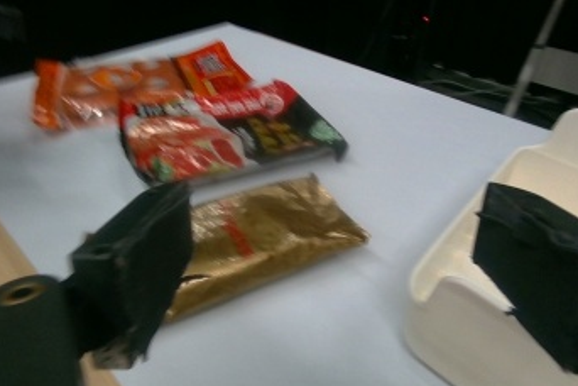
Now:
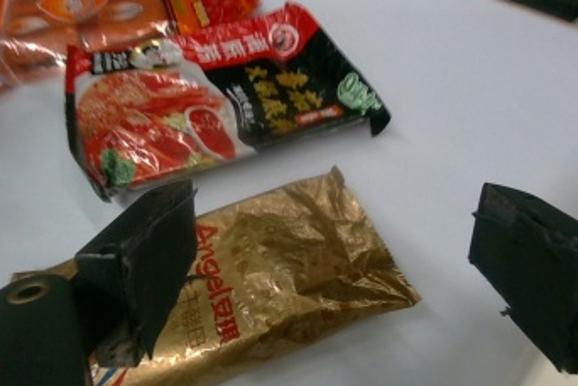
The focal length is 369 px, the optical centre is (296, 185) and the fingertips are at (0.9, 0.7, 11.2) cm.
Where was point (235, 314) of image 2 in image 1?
[250, 246]
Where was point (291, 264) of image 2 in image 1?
[285, 222]
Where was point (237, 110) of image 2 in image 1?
[243, 141]
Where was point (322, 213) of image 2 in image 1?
[304, 200]
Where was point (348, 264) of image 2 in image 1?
[322, 225]
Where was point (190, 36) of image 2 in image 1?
[205, 99]
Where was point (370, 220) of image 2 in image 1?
[337, 203]
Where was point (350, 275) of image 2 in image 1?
[324, 230]
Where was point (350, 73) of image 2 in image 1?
[320, 120]
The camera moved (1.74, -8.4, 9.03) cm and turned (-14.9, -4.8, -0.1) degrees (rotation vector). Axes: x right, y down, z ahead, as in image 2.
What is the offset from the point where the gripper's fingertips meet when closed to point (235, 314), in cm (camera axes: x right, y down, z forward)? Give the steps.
In image 1: (250, 246)
Lens distortion: small
With the camera's turn undone = (250, 246) rotated by (14.9, 4.8, 0.1) degrees = (282, 149)
Shift in y = 149 − 314 = -165 px
Pixels from centre = 149 − 185 = -36 px
Depth = (focal length × move down − pixels from centre × move ahead) / shift = (369 × (-8.4) − (-36) × 9.03) / (-165) = (-3099.6 − (-325.08)) / (-165) = -2774.52 / (-165) = 16.8 cm
Right of the camera = (x − centre x) × depth / focal length = (235 − 296) × 16.8 / 369 = -2.8 cm
Down from the camera = (y − centre y) × depth / focal length = (314 − 185) × 16.8 / 369 = 5.9 cm
Offset = (right, down, depth) − fingertips = (-2.8, 5.9, 16.8) − (0.9, 0.7, 11.2) = (-3.7, 5.2, 5.6) cm
Is that point where the fingertips would close? no
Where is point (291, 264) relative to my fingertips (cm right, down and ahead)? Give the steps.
In image 1: (285, 222)
Lens distortion: small
With the camera's turn undone = (285, 222) rotated by (14.9, 4.8, 0.1) degrees = (316, 125)
Shift in y = 125 − 264 = -139 px
Pixels from centre = 125 − 185 = -60 px
Depth = (focal length × move down − pixels from centre × move ahead) / shift = (369 × (-8.4) − (-60) × 9.03) / (-139) = (-3099.6 − (-541.8)) / (-139) = -2557.8 / (-139) = 18.4 cm
Right of the camera = (x − centre x) × depth / focal length = (291 − 296) × 18.4 / 369 = -0.2 cm
Down from the camera = (y − centre y) × depth / focal length = (264 − 185) × 18.4 / 369 = 3.9 cm
Offset = (right, down, depth) − fingertips = (-0.2, 3.9, 18.4) − (0.9, 0.7, 11.2) = (-1.1, 3.2, 7.2) cm
Is that point where the fingertips would close? no
